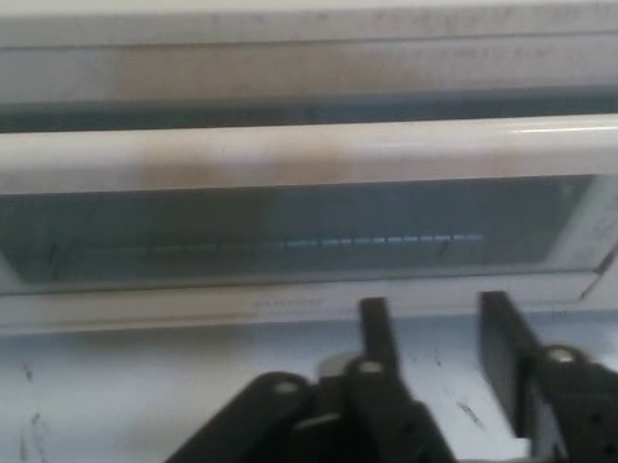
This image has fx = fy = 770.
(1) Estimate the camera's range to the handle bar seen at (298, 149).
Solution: approx. 10.5 in
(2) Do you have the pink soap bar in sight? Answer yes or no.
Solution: no
